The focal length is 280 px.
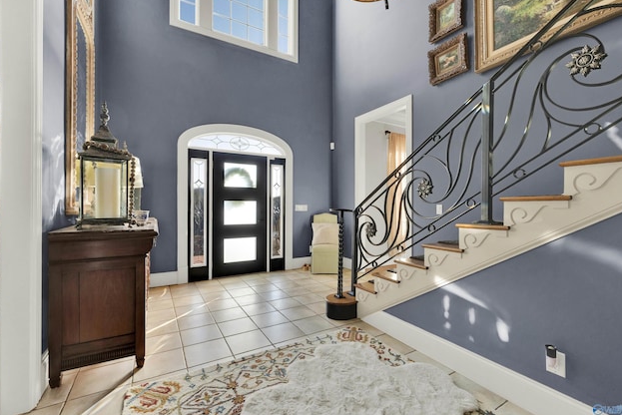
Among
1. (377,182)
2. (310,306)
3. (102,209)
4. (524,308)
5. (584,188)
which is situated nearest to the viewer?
(584,188)

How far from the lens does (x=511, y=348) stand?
175 cm

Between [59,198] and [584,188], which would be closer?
[584,188]

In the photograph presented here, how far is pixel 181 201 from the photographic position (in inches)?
166

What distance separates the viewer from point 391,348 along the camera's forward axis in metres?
2.34

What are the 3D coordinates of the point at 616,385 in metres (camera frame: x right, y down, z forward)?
(1.52, 0.88, 1.38)

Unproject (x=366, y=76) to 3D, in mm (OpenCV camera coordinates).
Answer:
(925, -2179, 4625)

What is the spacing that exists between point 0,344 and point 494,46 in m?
4.58

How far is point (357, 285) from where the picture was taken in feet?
9.63

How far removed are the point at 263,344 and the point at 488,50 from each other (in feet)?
12.1

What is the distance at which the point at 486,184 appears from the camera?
1856 mm

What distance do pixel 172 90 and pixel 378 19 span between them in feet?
11.0

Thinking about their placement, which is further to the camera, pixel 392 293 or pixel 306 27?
pixel 306 27

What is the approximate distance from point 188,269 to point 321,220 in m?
2.41

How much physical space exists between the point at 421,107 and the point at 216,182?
10.6 feet

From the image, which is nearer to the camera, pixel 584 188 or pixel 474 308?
pixel 584 188

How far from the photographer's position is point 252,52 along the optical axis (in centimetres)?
485

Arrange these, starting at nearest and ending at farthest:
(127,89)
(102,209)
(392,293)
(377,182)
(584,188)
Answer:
1. (584,188)
2. (102,209)
3. (392,293)
4. (127,89)
5. (377,182)

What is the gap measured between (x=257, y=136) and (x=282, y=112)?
71 centimetres

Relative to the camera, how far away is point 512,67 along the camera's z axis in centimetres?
278

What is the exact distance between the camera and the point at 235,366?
211 centimetres

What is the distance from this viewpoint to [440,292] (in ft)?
7.08

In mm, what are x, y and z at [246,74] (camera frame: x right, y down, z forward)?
(-1113, -2282, 4790)
